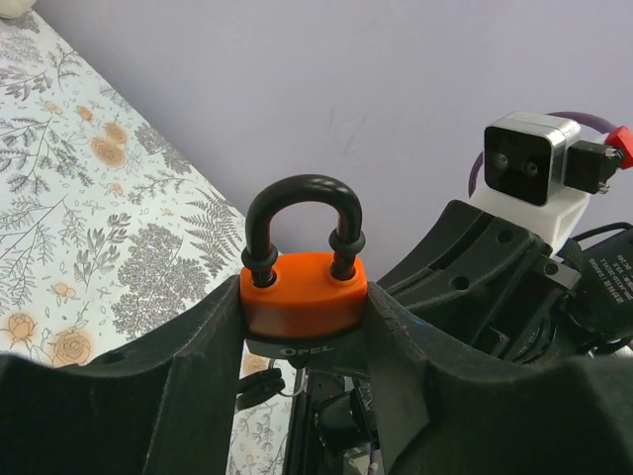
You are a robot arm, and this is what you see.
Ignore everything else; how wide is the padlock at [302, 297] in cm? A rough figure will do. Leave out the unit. 4
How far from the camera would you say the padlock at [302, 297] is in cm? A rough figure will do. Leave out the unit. 12
